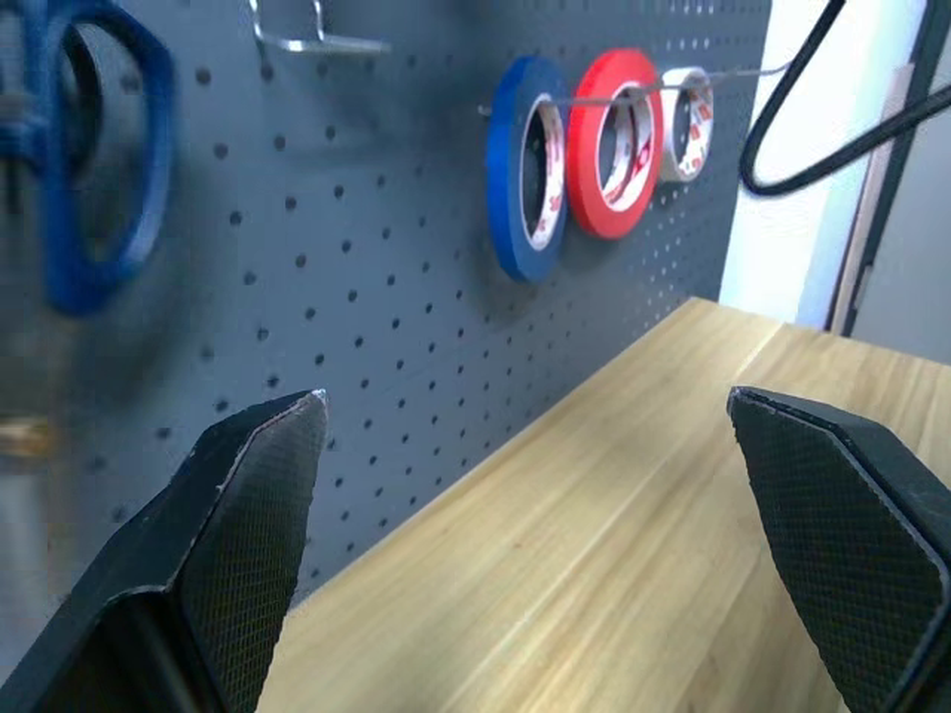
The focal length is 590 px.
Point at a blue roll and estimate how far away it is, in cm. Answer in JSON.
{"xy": [532, 80], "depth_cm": 29.5}
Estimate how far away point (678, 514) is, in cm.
35.6
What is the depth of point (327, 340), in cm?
28.2
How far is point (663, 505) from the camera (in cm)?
36.2
